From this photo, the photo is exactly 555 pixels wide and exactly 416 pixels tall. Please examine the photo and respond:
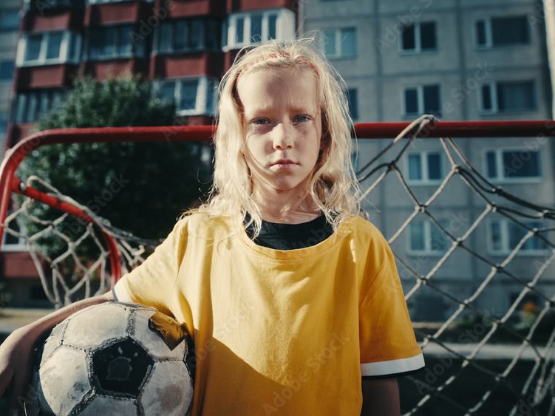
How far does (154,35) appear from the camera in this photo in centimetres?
1326

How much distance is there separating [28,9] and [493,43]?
1561cm

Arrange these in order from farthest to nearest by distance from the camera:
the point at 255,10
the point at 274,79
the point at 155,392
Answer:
the point at 255,10, the point at 274,79, the point at 155,392

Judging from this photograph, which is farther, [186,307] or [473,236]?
[473,236]

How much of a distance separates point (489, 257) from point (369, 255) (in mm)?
12587

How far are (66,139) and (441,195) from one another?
11.9 metres

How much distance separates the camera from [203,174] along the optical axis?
34.9 feet

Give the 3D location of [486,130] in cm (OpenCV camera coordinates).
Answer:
(94, -35, 190)

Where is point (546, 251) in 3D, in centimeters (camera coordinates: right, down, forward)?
(750, 122, 1195)

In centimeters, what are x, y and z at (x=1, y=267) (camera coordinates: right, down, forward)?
(-909, 195, 1272)

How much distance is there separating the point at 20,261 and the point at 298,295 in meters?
14.3

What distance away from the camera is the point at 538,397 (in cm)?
277

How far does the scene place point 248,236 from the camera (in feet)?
4.01

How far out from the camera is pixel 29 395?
1034 millimetres

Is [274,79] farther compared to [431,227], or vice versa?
[431,227]

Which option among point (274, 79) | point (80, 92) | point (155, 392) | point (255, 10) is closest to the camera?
point (155, 392)

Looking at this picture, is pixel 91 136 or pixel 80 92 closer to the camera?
pixel 91 136

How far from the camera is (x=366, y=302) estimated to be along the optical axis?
116 centimetres

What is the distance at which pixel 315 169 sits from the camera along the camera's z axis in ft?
4.48

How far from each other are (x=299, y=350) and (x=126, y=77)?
11469mm

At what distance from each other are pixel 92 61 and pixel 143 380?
1455 centimetres

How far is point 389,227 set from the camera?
481 inches

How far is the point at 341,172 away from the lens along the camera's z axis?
1.37m
